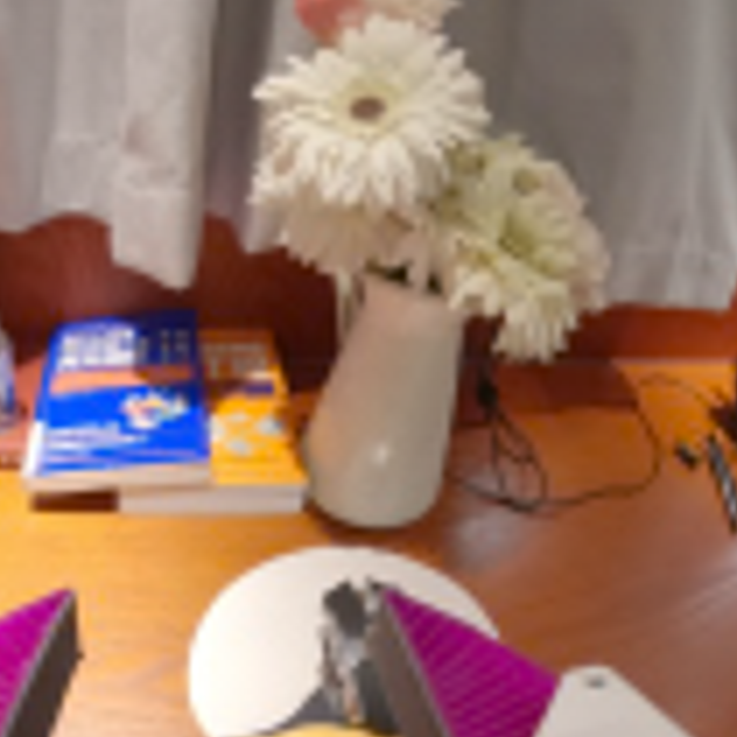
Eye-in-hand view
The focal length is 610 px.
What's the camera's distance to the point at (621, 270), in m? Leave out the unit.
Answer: 0.538
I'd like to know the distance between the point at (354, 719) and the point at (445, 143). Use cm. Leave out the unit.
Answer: 34.3
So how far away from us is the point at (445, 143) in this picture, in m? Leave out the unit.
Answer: 0.282
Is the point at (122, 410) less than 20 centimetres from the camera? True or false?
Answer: False
